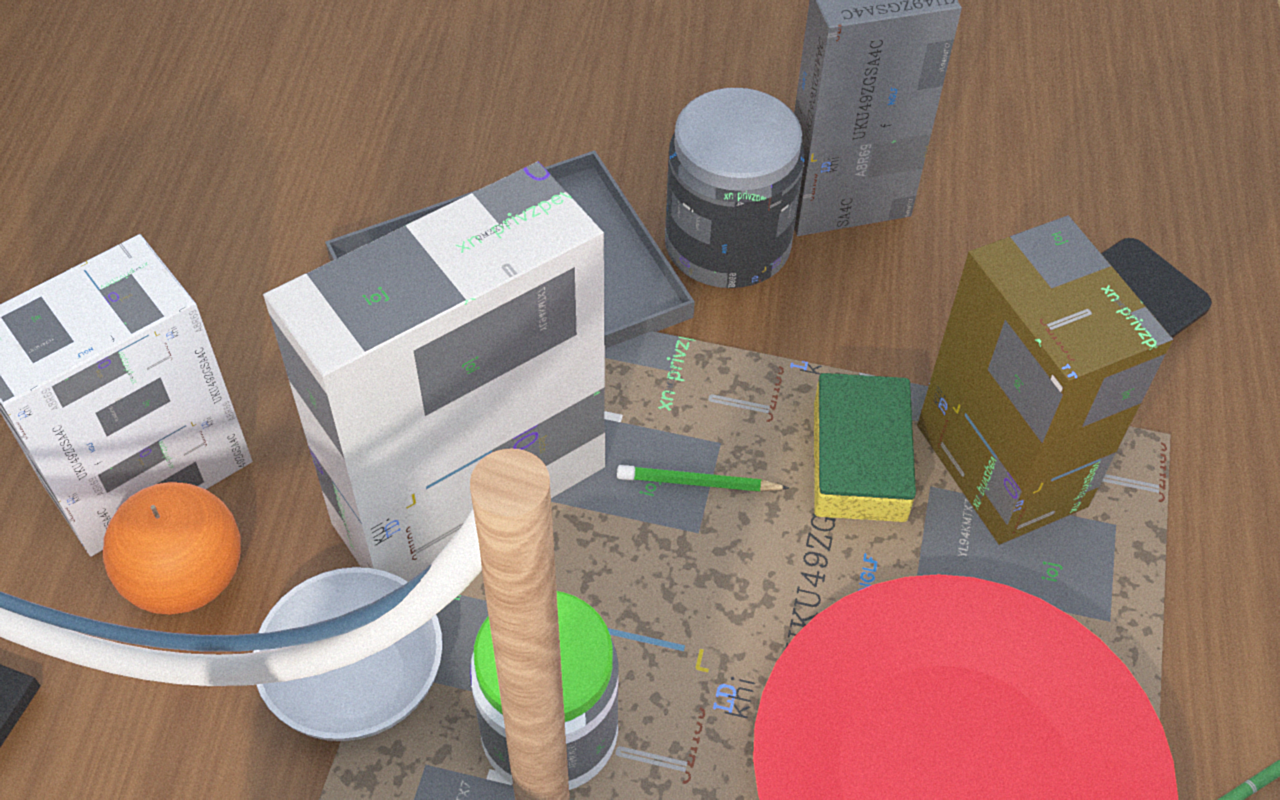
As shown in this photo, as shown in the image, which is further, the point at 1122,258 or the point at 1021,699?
the point at 1122,258

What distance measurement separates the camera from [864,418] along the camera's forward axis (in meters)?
0.886

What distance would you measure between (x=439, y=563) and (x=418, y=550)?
407mm

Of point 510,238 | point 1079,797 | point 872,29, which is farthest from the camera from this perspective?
point 872,29

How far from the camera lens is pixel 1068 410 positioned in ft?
2.514

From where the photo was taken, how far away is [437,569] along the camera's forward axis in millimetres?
437

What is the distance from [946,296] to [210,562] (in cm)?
49.8

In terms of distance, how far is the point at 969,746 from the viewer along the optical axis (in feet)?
2.611

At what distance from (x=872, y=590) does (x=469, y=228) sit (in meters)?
0.303

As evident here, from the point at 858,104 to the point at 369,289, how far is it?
1.210 ft

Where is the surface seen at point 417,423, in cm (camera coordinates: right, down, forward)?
(-11.2, 1.2, 74.6)

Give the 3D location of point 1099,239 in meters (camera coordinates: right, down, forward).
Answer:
(0.315, -0.110, 1.018)

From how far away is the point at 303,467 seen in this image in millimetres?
900

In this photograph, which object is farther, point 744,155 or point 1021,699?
point 744,155

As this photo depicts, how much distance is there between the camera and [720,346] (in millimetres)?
955

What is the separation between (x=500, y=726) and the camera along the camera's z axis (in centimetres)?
71.9

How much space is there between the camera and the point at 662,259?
3.215ft
